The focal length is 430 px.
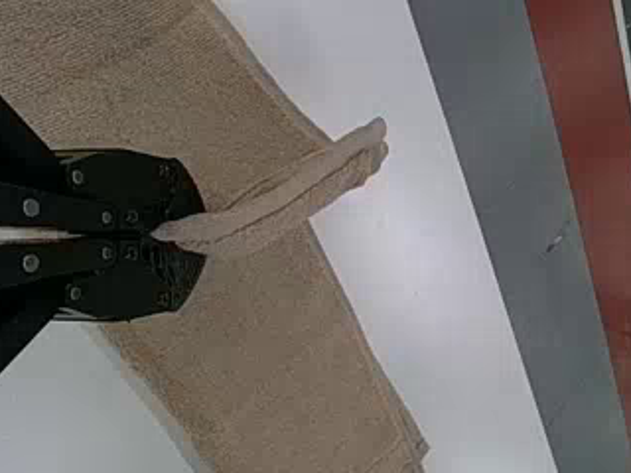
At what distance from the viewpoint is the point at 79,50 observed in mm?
280

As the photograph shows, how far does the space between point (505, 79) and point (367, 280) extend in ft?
5.513

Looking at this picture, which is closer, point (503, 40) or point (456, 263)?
point (456, 263)

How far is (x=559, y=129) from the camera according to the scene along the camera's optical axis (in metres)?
1.974

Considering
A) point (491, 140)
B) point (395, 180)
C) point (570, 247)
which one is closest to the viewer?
point (395, 180)

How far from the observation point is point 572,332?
2.126 metres

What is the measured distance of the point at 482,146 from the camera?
1.674 m

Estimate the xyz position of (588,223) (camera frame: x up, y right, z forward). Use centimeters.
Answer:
(6.8, 146.4, 216.8)

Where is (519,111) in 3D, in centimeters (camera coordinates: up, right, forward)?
(54.9, 89.4, 179.6)

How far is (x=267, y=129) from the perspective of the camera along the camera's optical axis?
34.3 cm

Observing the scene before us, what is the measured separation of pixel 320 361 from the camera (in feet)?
1.219

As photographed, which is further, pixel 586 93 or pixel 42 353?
pixel 586 93

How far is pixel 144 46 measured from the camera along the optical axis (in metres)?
0.300

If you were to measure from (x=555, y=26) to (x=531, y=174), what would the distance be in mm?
734

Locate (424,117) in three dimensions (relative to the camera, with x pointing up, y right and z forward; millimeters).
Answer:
(125, 115, 439)

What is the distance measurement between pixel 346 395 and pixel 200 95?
0.920 feet

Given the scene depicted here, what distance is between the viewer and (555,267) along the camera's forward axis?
78.92 inches

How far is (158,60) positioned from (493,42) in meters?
1.752

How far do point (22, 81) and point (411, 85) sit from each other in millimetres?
322

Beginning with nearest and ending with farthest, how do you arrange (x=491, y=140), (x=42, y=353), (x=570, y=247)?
(x=42, y=353) < (x=491, y=140) < (x=570, y=247)

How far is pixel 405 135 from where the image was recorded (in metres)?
0.427

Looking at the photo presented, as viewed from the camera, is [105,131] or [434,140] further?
[434,140]

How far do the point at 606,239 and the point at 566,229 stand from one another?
45.3cm
